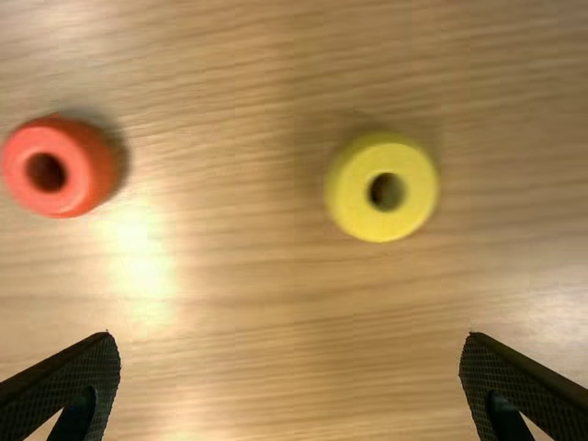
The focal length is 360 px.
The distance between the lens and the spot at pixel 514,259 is 18.3 centimetres.
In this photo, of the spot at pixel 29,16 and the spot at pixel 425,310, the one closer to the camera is the spot at pixel 29,16.
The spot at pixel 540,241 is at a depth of 18.1 centimetres.
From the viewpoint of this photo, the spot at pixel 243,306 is 18.9 centimetres away.
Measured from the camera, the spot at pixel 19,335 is 19.3 centimetres away.
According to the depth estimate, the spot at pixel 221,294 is 18.7 centimetres from the camera.
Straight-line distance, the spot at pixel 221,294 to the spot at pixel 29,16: 14.8 centimetres.
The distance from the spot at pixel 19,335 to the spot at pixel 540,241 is 28.1 centimetres.
